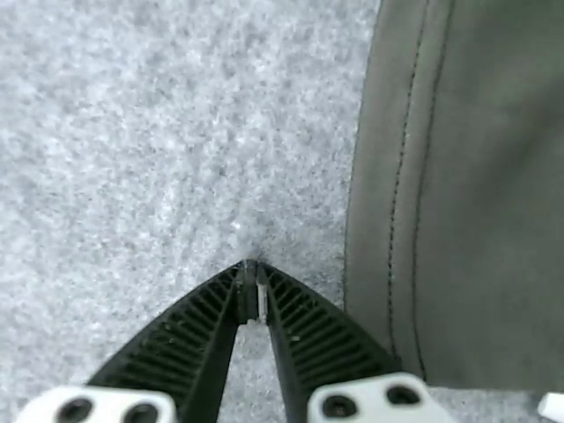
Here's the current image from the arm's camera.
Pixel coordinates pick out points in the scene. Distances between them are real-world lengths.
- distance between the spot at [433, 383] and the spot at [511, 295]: 1.4 inches.
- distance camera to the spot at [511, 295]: 4.6 inches.
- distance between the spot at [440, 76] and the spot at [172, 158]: 3.0 inches.
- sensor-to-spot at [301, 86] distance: 4.3 inches.
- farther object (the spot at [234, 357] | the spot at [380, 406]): The spot at [234, 357].
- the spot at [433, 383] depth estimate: 4.7 inches.
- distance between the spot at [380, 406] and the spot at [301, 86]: 3.1 inches.
